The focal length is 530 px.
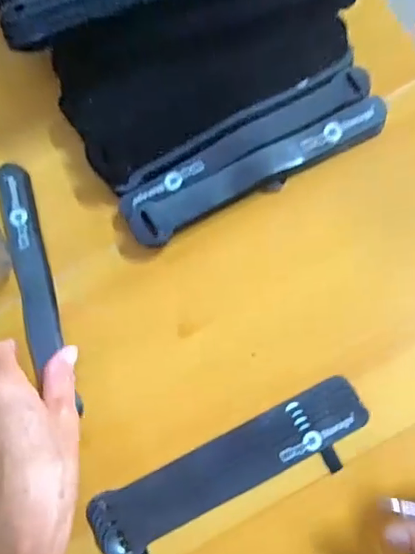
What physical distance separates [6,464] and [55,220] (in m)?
0.208

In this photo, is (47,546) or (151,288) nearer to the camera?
(47,546)

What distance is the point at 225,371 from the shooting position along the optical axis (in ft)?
1.273

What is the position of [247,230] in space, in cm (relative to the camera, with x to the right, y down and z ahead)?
(3.1, -3.2, 40.6)

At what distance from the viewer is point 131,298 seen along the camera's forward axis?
16.00 inches

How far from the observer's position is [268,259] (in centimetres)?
39.9

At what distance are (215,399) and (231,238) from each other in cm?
11.9

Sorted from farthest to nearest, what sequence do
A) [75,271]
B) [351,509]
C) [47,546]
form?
1. [75,271]
2. [351,509]
3. [47,546]

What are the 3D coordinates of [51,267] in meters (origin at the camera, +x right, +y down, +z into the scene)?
(-0.112, -0.002, 0.429)

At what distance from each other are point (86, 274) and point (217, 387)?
0.419 ft

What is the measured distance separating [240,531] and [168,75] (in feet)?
1.058

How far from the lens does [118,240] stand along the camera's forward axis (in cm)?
42.5

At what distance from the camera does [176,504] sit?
0.357 metres

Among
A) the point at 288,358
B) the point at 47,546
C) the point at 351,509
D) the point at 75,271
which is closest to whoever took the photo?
the point at 47,546

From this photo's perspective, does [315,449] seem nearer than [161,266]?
Yes

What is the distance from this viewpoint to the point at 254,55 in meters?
0.414

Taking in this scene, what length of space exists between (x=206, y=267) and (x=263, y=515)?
0.185 m

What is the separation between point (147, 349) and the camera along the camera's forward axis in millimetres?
395

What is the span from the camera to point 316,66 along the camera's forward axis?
41.2 centimetres

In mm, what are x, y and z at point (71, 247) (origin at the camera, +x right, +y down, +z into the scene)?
(-98, -17, 432)

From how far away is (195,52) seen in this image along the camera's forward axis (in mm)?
412

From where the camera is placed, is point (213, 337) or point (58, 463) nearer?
point (58, 463)

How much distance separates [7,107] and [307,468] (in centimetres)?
37.4
